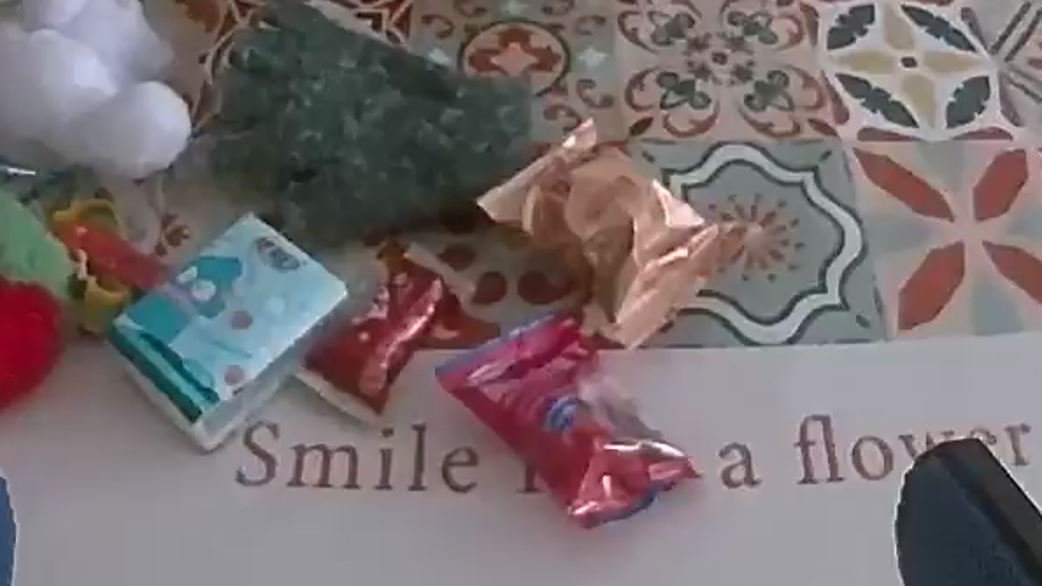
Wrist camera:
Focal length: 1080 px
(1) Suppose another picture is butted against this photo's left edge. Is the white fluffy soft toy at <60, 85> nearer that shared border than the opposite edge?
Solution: yes
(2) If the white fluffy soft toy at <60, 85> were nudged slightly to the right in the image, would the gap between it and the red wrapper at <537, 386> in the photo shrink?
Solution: yes
